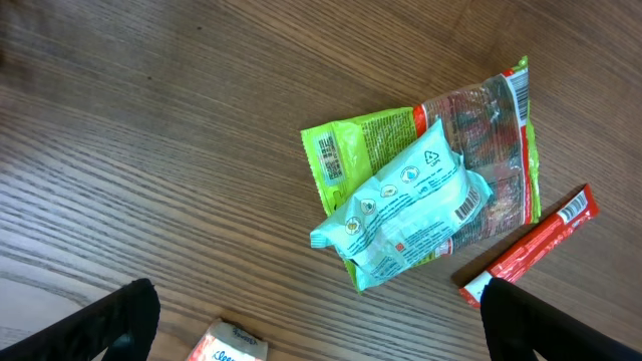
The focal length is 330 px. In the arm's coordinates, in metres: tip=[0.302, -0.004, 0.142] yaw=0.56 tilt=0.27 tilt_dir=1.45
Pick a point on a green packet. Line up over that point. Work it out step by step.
Green packet: at (351, 145)
Where the gripper would land: (285, 174)
Offset right in the picture ≈ 0.048 m
Offset up in the picture ≈ 0.023 m
Picture right, in the arm's axes = (cos(yaw), sin(yaw)) = (cos(0.56), sin(0.56)) = (0.847, 0.531)
Picture up, in the arm's axes = (-sin(yaw), cos(yaw)) = (-0.531, 0.847)
Move = offset right · picture right + offset up · picture up = 0.048 · (0.847, 0.531) + 0.023 · (-0.531, 0.847) = (0.028, 0.045) m
Target = tip + move = (0.302, -0.004) + (0.028, 0.045) = (0.330, 0.041) m
Distance to move = √(0.028² + 0.045²) = 0.053 m
Lined up already (within 0.02 m)? 0.053 ≥ 0.02, so no
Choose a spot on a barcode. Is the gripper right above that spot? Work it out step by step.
Barcode: at (578, 204)
Where the gripper would land: (285, 174)
Offset right in the picture ≈ 0.265 m
Offset up in the picture ≈ -0.034 m
Picture right, in the arm's axes = (cos(yaw), sin(yaw)) = (cos(0.56), sin(0.56)) = (0.847, 0.531)
Picture up, in the arm's axes = (-sin(yaw), cos(yaw)) = (-0.531, 0.847)
Move = offset right · picture right + offset up · picture up = 0.265 · (0.847, 0.531) + (-0.034) · (-0.531, 0.847) = (0.243, 0.112) m
Target = tip + move = (0.302, -0.004) + (0.243, 0.112) = (0.545, 0.108) m
Distance to move = √(0.243² + 0.112²) = 0.268 m
Lined up (within 0.02 m)? 0.268 ≥ 0.02, so no
